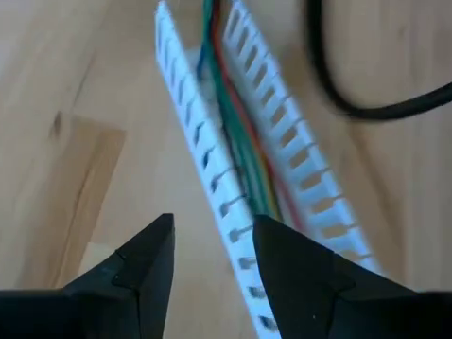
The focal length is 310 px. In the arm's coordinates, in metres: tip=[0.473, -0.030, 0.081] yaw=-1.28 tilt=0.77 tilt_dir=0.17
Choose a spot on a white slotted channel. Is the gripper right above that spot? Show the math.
White slotted channel: at (260, 170)
Spot straight below the gripper: (189, 258)
Error right in the image ≈ 0.046 m
Error up in the image ≈ 0.055 m
Image right, in the arm's axes = (cos(yaw), sin(yaw)) = (cos(-1.28), sin(-1.28)) = (0.287, -0.958)
Image up, in the arm's axes = (-sin(yaw), cos(yaw)) = (0.958, 0.287)
Move = error right × image right + error up × image up = 0.046 × (0.287, -0.958) + 0.055 × (0.958, 0.287) = (0.066, -0.028) m
Goal = tip + move = (0.473, -0.030) + (0.066, -0.028) = (0.539, -0.058) m
Length of the move = √(0.066² + (-0.028)²) = 0.072 m
Lined up (within 0.02 m)? 0.072 ≥ 0.02, so no
